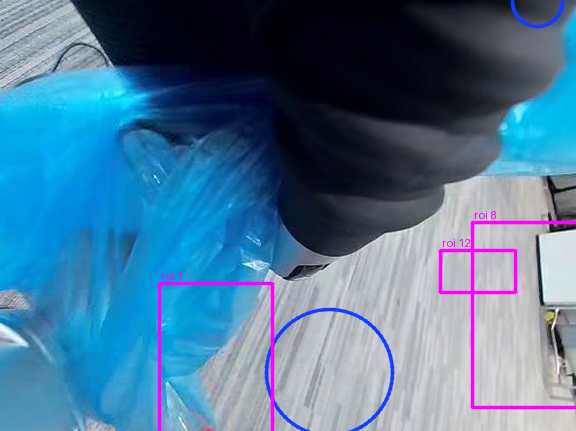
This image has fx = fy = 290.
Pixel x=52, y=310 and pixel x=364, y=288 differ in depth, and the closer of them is pixel x=52, y=310.
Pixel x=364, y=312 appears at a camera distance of 104 centimeters.
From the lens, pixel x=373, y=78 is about 6 centimeters away.
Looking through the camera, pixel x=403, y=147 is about 7 centimeters away.
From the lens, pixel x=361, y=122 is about 7 centimeters away.
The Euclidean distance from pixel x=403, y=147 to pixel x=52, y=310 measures 16 centimeters.
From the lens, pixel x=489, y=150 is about 7 centimeters away.
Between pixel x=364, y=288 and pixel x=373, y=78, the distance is 107 centimeters.
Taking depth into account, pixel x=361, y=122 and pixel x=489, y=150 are 4 centimeters apart.
